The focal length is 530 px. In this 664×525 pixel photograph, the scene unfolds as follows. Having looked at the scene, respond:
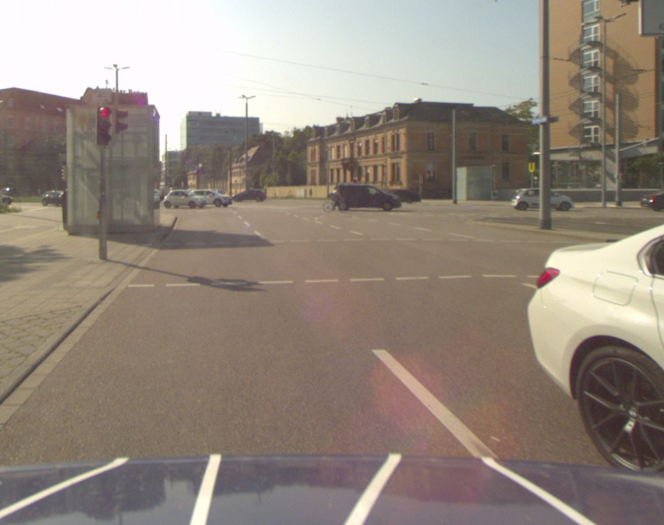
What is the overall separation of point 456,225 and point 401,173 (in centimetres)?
5520

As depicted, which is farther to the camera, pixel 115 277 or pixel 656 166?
pixel 656 166

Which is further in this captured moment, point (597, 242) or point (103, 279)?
point (103, 279)

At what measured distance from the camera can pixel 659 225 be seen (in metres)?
3.33

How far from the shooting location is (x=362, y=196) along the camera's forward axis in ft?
125

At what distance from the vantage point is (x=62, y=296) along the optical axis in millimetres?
7663

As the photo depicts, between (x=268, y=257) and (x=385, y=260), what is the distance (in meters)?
2.53

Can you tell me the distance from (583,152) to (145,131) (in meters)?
83.5

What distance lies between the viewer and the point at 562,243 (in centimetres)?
368

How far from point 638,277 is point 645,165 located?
8200cm

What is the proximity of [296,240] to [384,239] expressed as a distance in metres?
2.53

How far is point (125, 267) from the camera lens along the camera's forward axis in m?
10.4

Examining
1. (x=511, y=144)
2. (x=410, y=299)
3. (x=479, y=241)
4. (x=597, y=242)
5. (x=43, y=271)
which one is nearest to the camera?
(x=597, y=242)

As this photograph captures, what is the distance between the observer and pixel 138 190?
18826 mm

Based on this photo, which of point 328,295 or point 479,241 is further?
point 479,241

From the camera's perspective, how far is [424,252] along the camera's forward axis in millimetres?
13119

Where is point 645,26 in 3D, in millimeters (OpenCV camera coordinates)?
(6299, -4968, 12156)

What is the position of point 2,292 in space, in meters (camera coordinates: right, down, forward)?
(-5.36, 0.55, 7.83)

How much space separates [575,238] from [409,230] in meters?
16.7

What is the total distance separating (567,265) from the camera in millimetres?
3874

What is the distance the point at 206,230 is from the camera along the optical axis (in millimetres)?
19399

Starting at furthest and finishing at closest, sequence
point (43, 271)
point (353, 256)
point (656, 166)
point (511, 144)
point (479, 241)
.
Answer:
point (511, 144)
point (656, 166)
point (479, 241)
point (353, 256)
point (43, 271)

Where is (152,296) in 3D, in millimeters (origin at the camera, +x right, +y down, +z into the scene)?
(-2752, 543, 7793)
